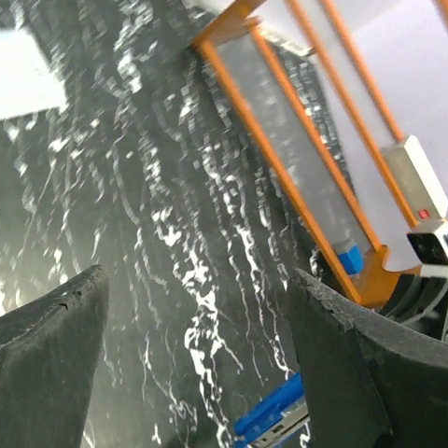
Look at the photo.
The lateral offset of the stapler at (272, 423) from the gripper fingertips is 7.0 centimeters right.
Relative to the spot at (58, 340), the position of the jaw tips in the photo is higher.
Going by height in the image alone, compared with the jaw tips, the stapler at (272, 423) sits lower.
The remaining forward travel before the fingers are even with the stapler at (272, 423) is 2.2 centimeters.
